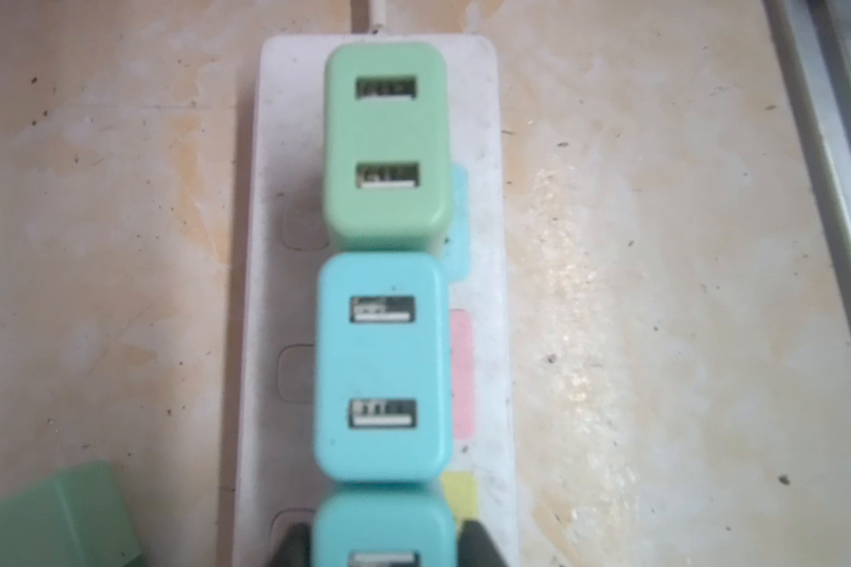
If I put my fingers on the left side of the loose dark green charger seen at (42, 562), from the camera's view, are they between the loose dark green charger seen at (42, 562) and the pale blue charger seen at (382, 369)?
no
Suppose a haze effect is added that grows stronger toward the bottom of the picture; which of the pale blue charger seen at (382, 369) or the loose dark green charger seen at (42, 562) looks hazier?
the loose dark green charger
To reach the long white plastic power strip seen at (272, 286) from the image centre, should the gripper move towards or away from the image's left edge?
towards
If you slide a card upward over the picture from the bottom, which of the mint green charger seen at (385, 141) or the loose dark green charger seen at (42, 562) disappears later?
the mint green charger
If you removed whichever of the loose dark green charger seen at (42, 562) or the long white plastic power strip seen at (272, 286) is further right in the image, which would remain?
the loose dark green charger
